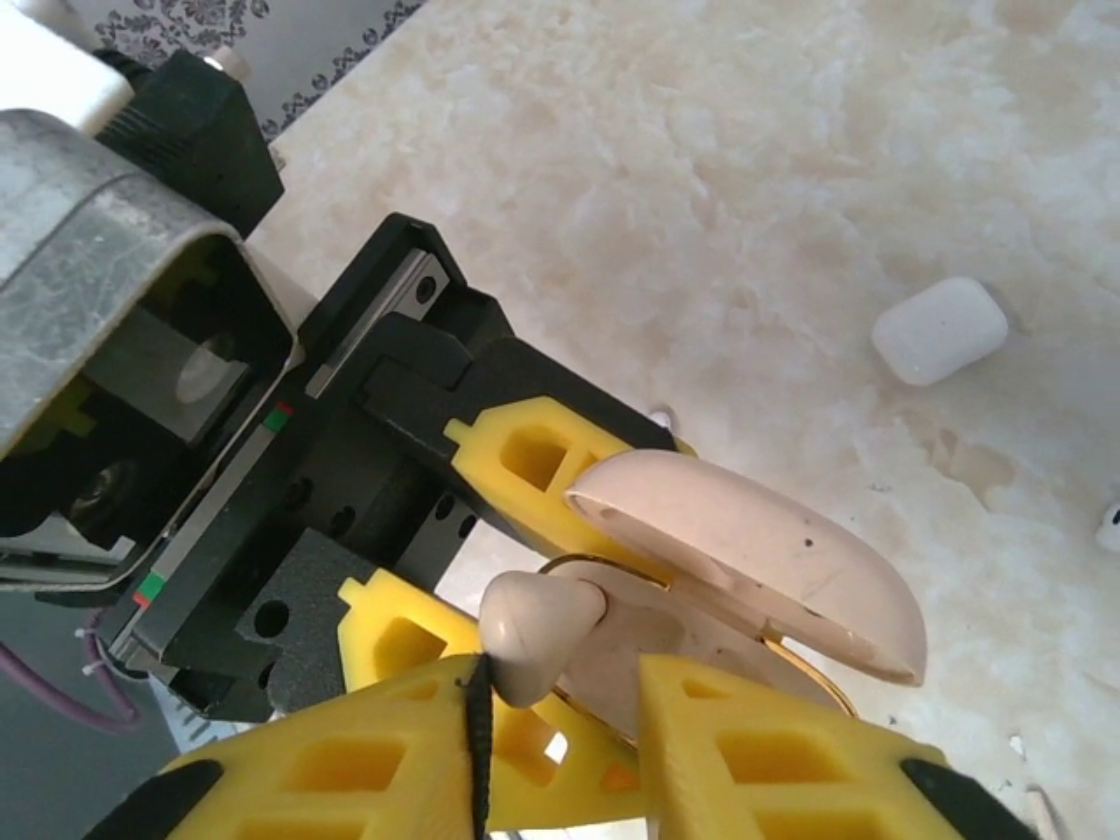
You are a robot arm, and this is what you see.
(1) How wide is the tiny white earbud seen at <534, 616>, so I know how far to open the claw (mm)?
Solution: ~15 mm
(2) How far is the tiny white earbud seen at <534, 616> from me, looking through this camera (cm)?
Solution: ~8.9 cm
